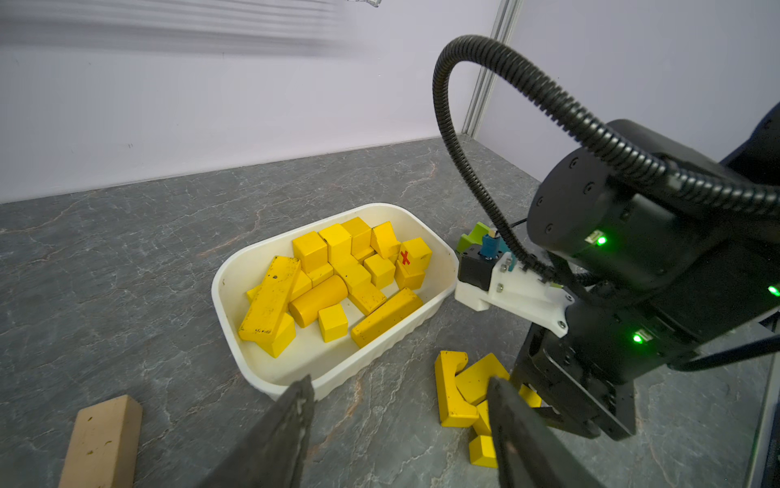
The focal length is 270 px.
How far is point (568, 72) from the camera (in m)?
0.62
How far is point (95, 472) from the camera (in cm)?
18.3
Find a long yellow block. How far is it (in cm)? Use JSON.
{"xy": [258, 329], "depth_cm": 25.0}
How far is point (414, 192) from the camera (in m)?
0.55
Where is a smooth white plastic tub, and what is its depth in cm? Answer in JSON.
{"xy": [285, 371], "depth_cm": 27.2}
